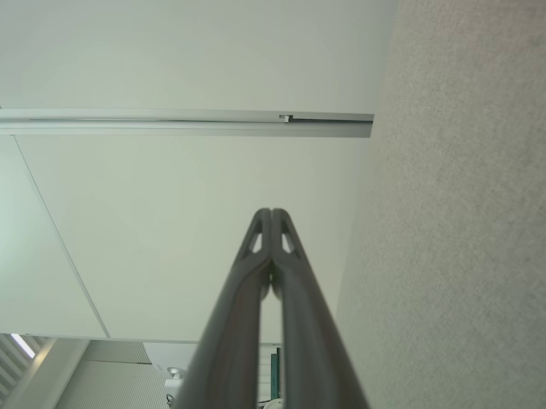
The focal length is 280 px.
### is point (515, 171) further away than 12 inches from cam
No.

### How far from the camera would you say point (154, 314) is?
48.4 inches.

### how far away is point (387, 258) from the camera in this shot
13.4 inches.

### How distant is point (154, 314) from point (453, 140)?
52.2 inches.

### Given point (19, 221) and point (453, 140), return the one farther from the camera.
Point (19, 221).

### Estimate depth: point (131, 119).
30.1 inches.

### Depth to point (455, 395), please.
8.3 inches.

